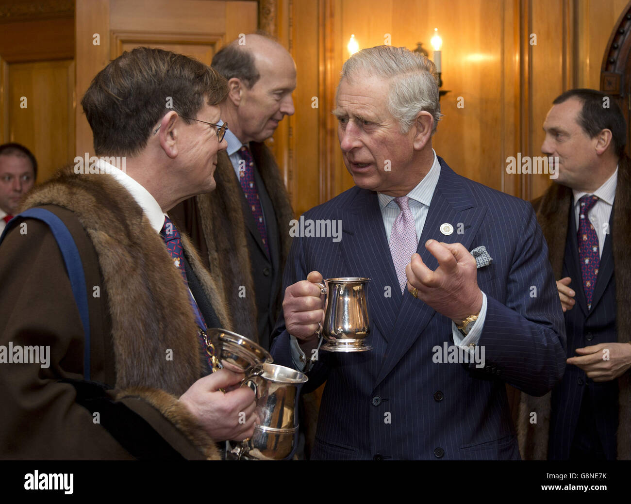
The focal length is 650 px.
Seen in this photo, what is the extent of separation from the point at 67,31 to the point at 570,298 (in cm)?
538

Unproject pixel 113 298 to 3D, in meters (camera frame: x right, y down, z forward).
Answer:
(-0.44, 0.10, 1.41)

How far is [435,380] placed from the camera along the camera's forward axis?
175cm

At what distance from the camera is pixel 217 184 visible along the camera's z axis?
281cm

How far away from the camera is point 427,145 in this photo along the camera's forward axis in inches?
76.5

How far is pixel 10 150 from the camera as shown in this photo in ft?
14.3

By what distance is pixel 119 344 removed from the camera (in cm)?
141

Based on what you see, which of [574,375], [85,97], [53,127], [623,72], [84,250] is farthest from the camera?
[53,127]

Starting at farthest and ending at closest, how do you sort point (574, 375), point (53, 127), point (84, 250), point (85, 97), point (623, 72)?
point (53, 127)
point (623, 72)
point (574, 375)
point (85, 97)
point (84, 250)

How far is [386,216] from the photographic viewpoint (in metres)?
1.99

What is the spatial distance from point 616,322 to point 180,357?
2081 millimetres

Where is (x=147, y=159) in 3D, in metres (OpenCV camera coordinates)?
(-0.43, -0.23, 1.65)

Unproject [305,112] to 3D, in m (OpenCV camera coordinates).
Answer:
(-0.07, -0.92, 4.28)

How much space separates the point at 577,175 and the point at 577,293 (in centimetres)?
58

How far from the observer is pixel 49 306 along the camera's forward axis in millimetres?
1310

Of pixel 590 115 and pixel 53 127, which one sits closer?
pixel 590 115

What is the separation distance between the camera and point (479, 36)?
4.30 metres

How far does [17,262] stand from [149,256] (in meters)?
0.29

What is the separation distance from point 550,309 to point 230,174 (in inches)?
61.1

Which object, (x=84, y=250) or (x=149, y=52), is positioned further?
(x=149, y=52)

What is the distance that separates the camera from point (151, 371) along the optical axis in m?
1.45

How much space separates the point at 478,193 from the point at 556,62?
2.72m

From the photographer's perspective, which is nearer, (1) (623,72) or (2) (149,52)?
(2) (149,52)
